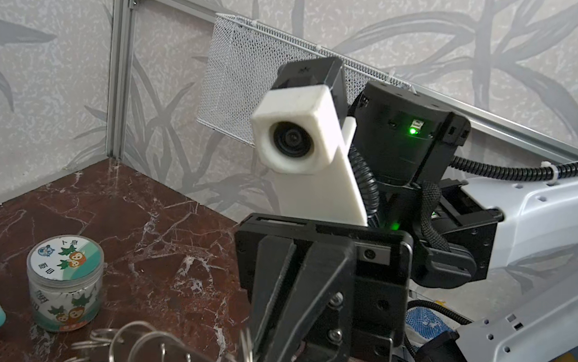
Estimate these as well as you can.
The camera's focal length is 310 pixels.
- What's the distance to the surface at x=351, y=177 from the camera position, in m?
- Depth: 0.164 m.
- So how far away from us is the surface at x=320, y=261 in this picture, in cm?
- The camera is 15.2 cm from the surface at x=320, y=261.
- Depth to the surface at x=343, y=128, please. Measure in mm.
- 161 mm from the camera.
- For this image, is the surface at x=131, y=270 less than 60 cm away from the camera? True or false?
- True
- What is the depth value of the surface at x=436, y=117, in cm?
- Maybe 20.8 cm.
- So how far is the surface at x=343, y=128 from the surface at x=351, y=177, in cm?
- I'd say 2.4 cm.
